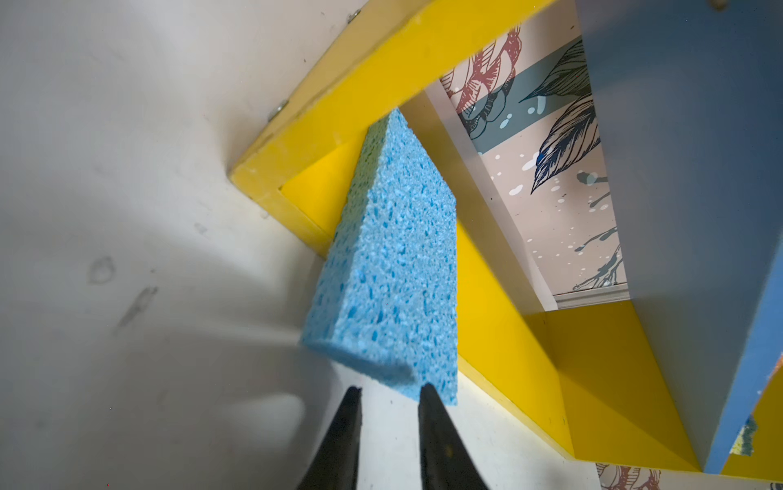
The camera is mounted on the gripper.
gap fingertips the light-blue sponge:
2.5 centimeters.
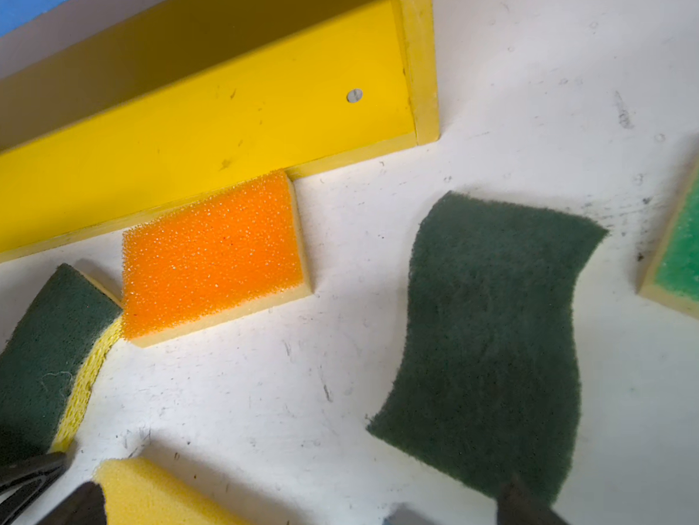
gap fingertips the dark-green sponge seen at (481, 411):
9.0 centimeters.
